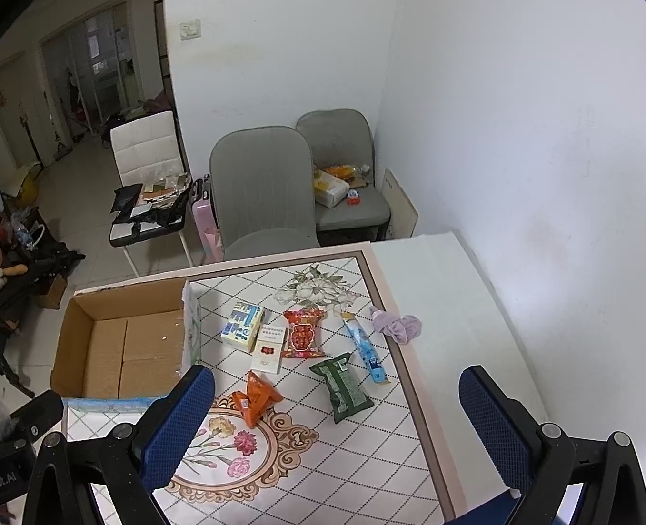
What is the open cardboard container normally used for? Storing or shipping things
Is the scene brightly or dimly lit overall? The scene is brightly lit overall.
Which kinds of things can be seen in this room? There are chairs, a table with a patterned cover, an open cardboard box, small colourful packets and black gripper parts.
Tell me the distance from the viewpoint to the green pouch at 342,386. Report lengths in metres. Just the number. 0.484
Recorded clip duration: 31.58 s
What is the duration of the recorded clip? 31.58 s
